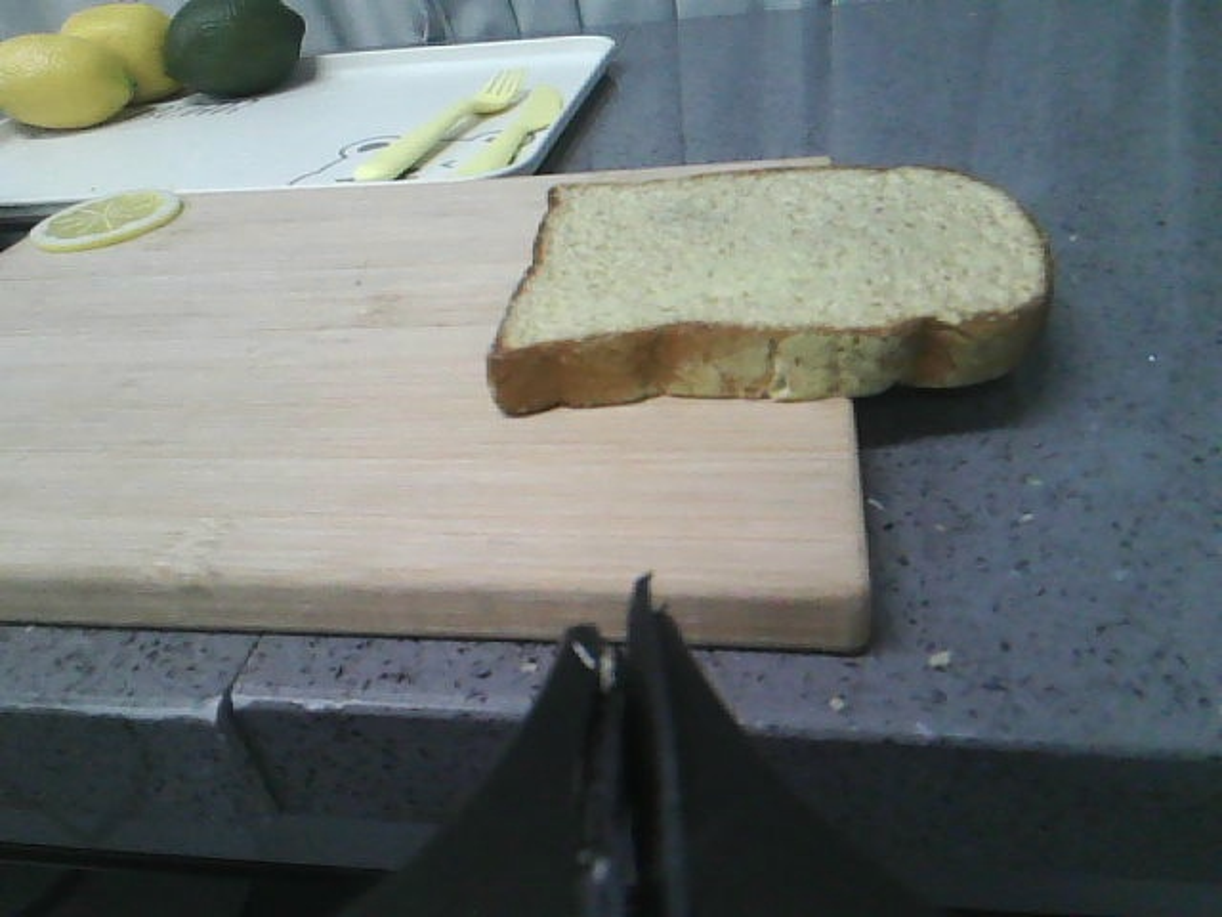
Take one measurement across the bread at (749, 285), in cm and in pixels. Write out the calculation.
True size ≈ 13.8 cm
Edges: (512, 297), (1050, 271)
Size in pixels = sqrt((1050 - 512)^2 + (297 - 271)^2) = 539 px
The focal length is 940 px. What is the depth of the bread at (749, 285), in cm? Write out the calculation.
Distance from the camera = focal length * true size / size in pixels = 940 * 13.8 / 539 = 24.1 cm
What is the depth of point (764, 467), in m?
0.21
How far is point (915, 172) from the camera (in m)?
0.30
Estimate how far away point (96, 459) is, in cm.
24.3
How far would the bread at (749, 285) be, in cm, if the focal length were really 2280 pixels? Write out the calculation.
Distance from the camera = focal length * true size / size in pixels = 2280 * 13.8 / 539 = 58.4 cm
